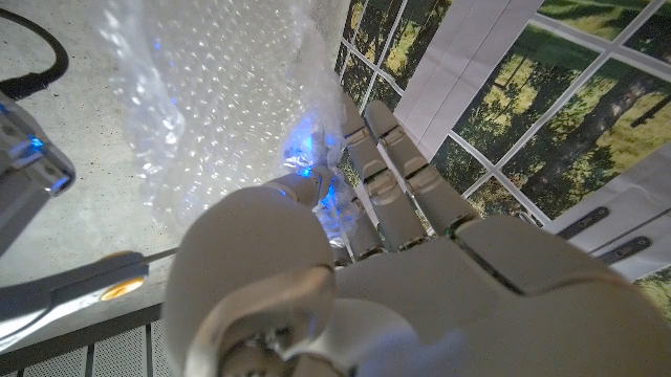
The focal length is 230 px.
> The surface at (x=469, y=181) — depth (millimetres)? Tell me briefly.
It's 468 mm away.
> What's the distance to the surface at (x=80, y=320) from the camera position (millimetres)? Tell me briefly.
Roughly 1032 mm from the viewpoint.
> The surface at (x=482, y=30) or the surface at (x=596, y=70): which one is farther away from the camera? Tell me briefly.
The surface at (x=482, y=30) is the more distant one.
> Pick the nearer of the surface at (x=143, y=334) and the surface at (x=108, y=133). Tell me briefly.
The surface at (x=108, y=133), I think.
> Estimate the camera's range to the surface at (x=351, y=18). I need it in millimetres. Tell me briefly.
I'd say 702 mm.
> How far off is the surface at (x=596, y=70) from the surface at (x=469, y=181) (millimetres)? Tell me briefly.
Best guess: 217 mm.
